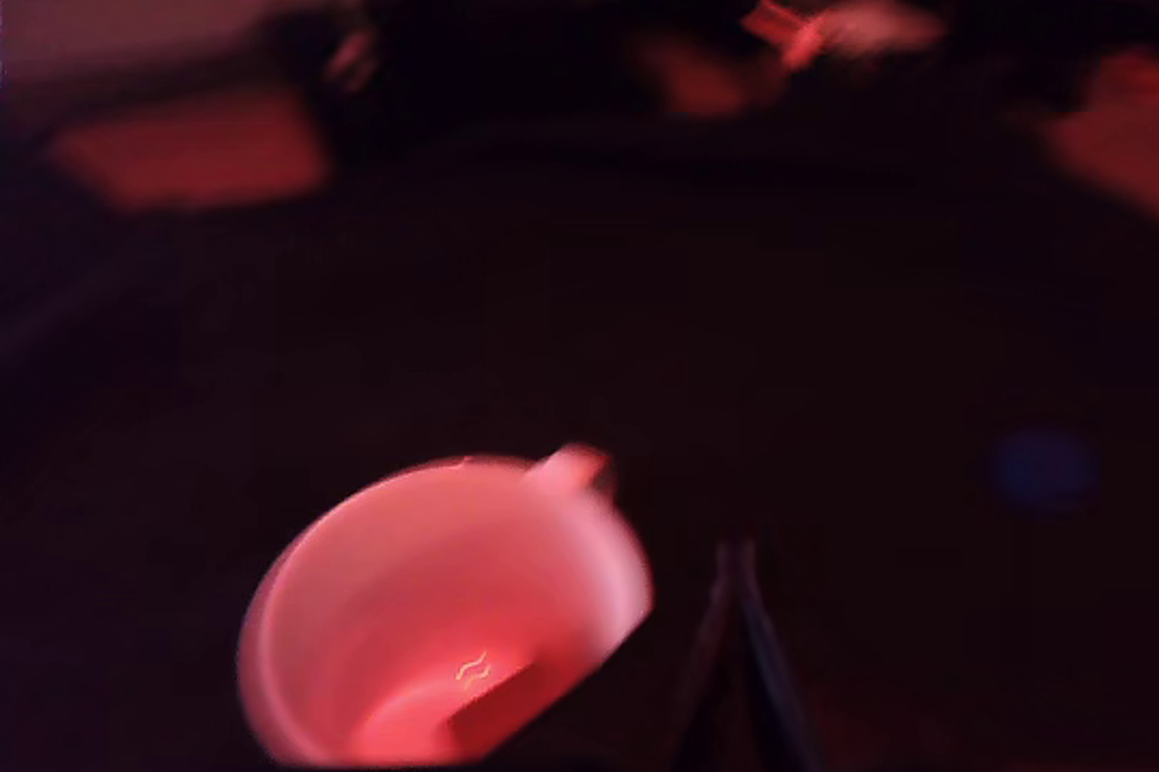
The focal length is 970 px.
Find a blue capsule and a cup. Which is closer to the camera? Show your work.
Blue capsule: pixel (1048, 469), depth ≈ 35.4 cm
Cup: pixel (441, 613), depth ≈ 25.8 cm
Depths: 25.8 < 35.4
Closer to the camera: cup
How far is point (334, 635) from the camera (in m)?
0.230
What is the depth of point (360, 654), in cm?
24.3
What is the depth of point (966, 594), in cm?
31.3
